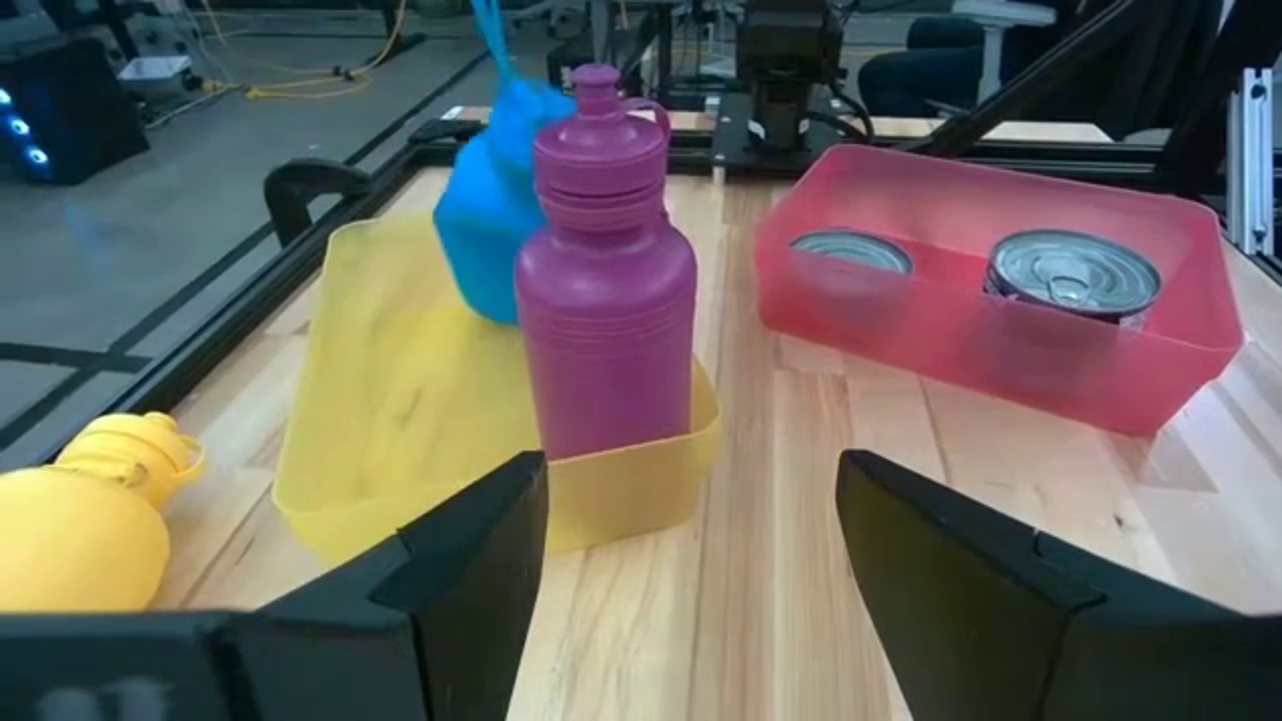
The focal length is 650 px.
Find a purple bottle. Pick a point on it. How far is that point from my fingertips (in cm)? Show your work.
Where the fingertips would meet: pixel (705, 480), depth ≈ 11.0 cm
Purple bottle: pixel (607, 261), depth ≈ 23.5 cm
Forward = object depth - fingertip depth = 23.5 - 11.0 = 12.5 cm
Right of the fingertips ≈ -2.4 cm
Down from the fingertips ≈ -5.7 cm
Distance = √(forward² + right² + down²) = √(12.5² + (-2.4)² + (-5.7)²) = 13.9 cm
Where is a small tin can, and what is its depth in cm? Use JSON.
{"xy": [1062, 269], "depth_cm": 36.9}
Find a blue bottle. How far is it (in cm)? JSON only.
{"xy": [487, 217], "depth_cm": 35.5}
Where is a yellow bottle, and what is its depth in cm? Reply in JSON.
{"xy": [83, 523], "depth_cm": 25.6}
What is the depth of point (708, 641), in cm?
27.1
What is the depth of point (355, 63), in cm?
396.7
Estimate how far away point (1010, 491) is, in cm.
32.8
